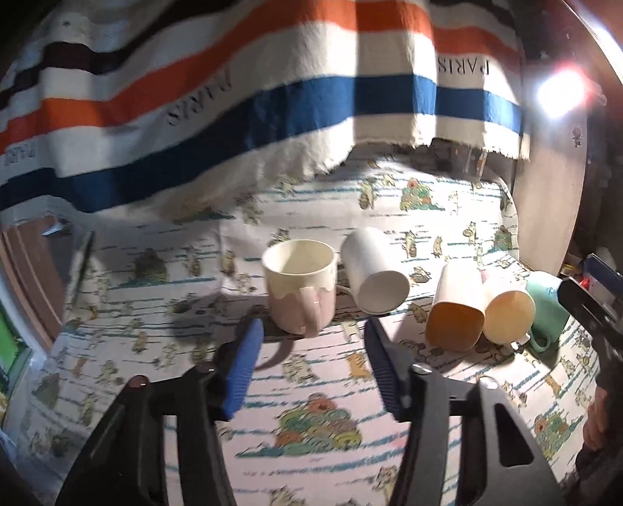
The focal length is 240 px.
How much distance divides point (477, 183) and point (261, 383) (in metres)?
0.538

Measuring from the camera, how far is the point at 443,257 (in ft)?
1.411

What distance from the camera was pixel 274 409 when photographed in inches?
7.64

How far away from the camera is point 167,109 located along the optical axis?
250mm

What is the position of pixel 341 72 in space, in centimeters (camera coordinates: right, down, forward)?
(3.8, -22.9, 22.4)

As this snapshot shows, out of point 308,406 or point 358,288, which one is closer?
point 308,406

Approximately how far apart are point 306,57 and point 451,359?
1.242 feet

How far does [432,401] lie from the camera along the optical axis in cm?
5.4

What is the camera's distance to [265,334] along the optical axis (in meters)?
0.282

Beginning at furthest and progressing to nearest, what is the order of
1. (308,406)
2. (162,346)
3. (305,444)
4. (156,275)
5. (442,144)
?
(442,144)
(156,275)
(162,346)
(308,406)
(305,444)

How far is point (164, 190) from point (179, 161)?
0.141ft

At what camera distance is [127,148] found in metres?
0.248

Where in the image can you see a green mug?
(545, 307)

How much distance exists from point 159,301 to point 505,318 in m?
0.507

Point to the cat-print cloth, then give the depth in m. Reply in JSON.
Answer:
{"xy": [311, 428], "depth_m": 0.176}

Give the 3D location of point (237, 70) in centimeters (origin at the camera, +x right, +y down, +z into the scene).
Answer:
(-8.5, -22.1, 20.5)

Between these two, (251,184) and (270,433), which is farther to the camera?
(251,184)

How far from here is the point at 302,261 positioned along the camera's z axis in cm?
30.3

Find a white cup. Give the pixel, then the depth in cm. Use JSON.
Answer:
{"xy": [375, 268], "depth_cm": 27.6}

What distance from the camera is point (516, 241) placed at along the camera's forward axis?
42.0 centimetres
